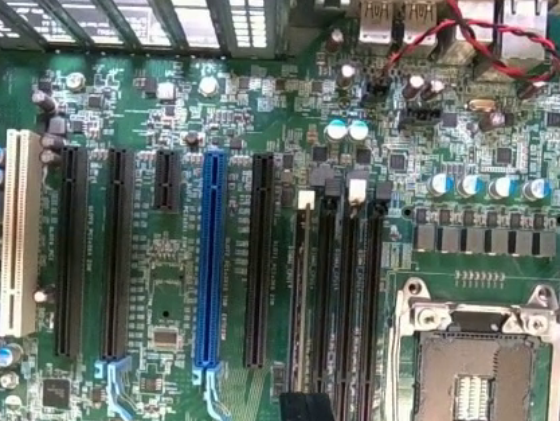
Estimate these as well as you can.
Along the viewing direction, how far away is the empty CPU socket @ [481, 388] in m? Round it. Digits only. 0.22
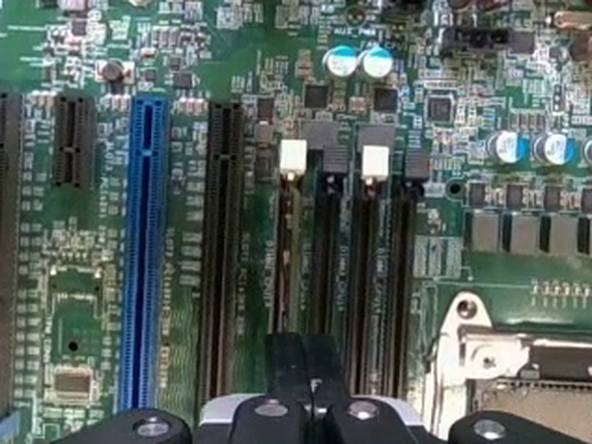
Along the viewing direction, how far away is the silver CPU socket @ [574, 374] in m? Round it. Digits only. 0.21
